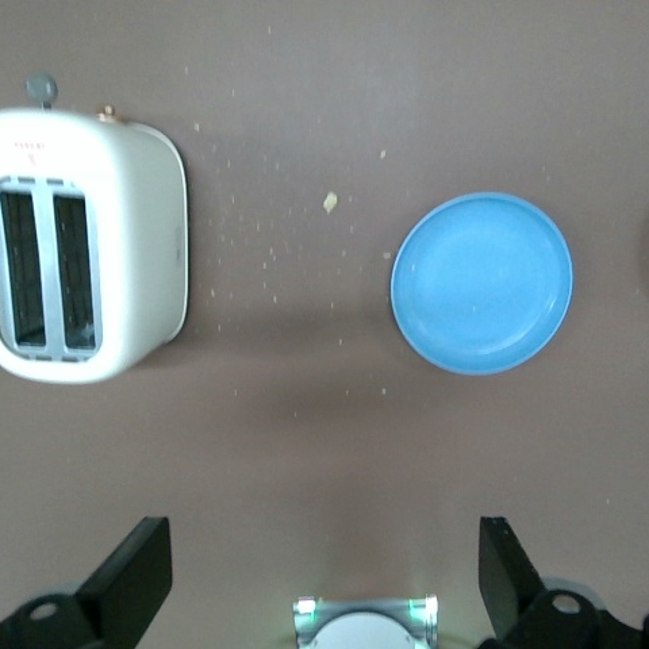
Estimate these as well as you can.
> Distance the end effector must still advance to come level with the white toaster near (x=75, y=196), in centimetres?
~26.7 cm.
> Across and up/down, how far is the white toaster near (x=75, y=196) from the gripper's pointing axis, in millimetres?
Left 219 mm, up 147 mm.
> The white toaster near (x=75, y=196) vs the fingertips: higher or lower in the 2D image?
Higher.
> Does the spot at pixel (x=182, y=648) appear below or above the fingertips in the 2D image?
Below.
